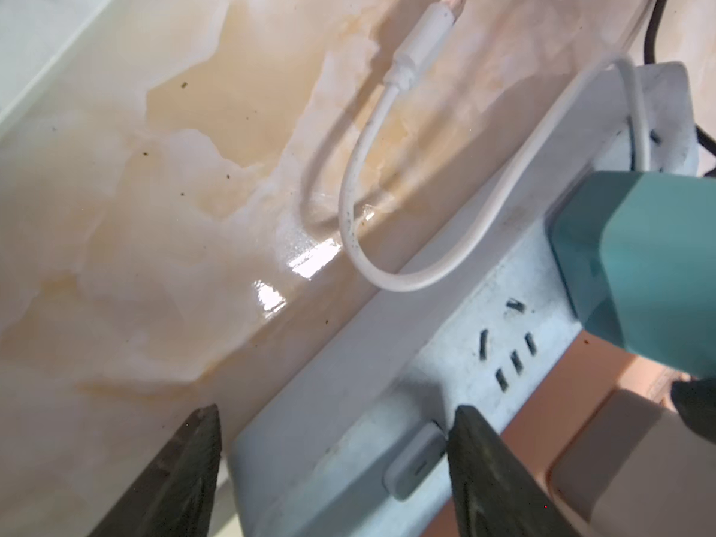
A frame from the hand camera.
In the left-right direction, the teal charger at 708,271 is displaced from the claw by 7.6 cm to the right.
